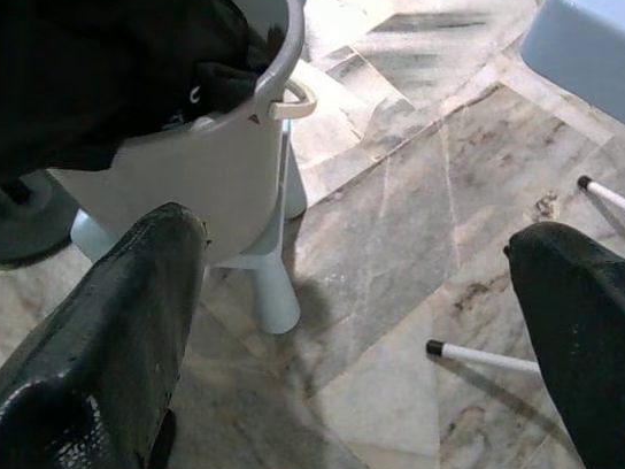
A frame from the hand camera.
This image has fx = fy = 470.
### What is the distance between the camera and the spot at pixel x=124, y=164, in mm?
368 mm.

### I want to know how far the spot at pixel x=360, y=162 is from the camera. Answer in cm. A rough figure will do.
107 cm.

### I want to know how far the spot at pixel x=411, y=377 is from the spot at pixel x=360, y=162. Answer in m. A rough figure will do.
0.49 m.

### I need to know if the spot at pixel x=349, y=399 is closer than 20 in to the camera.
No.

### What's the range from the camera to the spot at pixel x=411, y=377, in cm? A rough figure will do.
85 cm.

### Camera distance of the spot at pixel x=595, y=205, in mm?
1024 mm.

